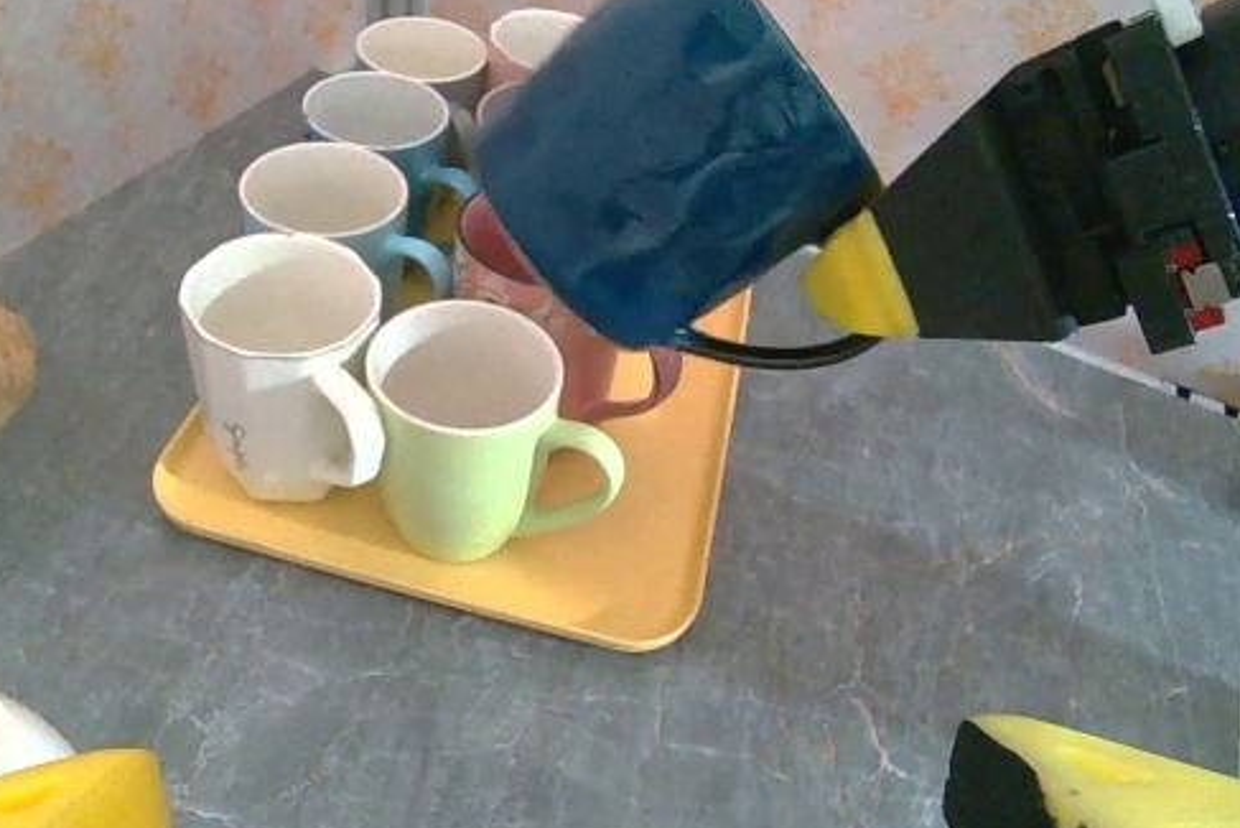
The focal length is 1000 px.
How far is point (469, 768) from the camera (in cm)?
40.8
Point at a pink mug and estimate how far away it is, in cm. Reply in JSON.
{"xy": [492, 276], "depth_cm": 44.6}
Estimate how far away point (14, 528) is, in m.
0.467
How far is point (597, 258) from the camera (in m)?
0.262
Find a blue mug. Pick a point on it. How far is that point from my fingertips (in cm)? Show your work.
Where the fingertips would meet: at (553, 770), depth ≈ 9.4 cm
Blue mug: at (673, 154), depth ≈ 24.7 cm
Forward = object depth - fingertip depth = 24.7 - 9.4 = 15.3 cm
Right of the fingertips ≈ 3.2 cm
Down from the fingertips ≈ -9.5 cm
Distance = sqrt(forward^2 + right^2 + down^2) = sqrt(15.3^2 + 3.2^2 + (-9.5)^2) = 18.3 cm
